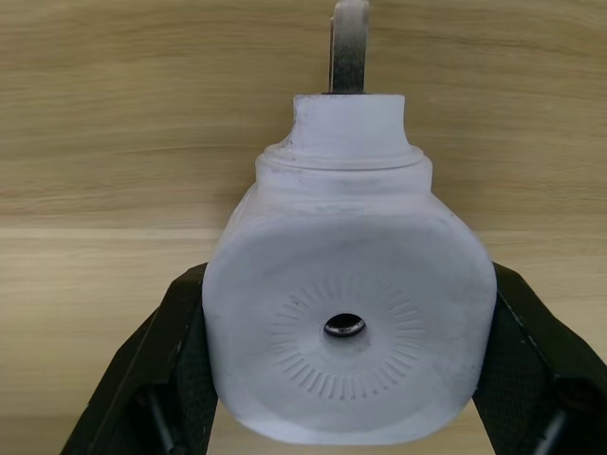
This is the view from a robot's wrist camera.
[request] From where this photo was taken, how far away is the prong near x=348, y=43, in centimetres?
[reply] 6.8 centimetres
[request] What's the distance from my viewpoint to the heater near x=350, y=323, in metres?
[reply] 0.080 metres
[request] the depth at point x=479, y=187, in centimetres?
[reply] 10.4 centimetres
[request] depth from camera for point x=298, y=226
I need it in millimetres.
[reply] 65 millimetres
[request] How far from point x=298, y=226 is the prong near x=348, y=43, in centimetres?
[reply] 3.5 centimetres
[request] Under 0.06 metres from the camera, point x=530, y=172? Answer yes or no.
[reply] no
